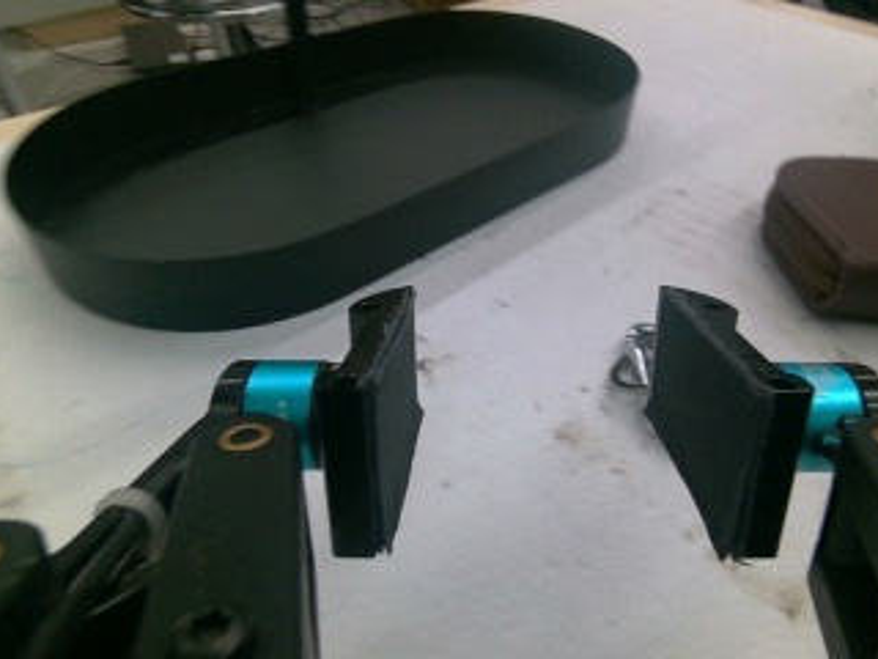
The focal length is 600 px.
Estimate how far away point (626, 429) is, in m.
0.180
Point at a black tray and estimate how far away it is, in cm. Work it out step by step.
Location: (229, 188)
Edge pixels: (33, 241), (629, 100)
Size in pixels = sqrt((629 - 33)^2 + (241 - 100)^2) = 612 px
Actual size ≈ 24.3 cm
Distance from the camera = focal length * actual size / size in pixels = 600 * 24.3 / 612 = 23.8 cm
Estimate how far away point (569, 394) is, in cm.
18.9
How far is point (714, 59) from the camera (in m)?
0.414
